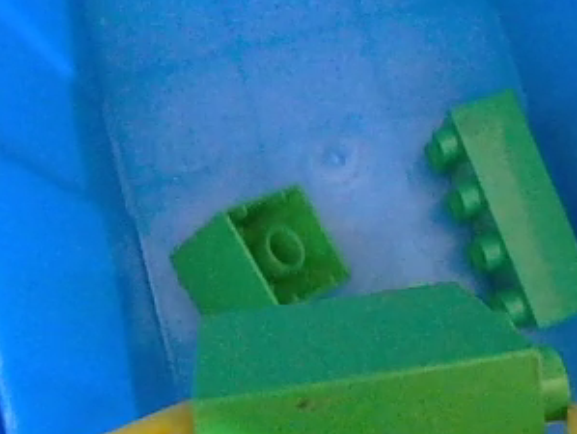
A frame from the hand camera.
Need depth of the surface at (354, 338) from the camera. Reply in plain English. Maybe 9.3 centimetres.
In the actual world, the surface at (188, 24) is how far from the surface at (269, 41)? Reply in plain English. About 2.6 centimetres, straight-line.
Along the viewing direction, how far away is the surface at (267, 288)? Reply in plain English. I'd estimate 20.1 centimetres.
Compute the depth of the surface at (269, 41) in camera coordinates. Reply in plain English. The camera is 23.8 centimetres from the surface at (269, 41).
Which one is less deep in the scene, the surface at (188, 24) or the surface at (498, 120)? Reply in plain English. The surface at (498, 120) sits closer.
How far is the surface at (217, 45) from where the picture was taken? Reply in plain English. It's about 23.8 centimetres away.
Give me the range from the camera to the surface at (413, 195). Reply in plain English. 23.0 centimetres or so.
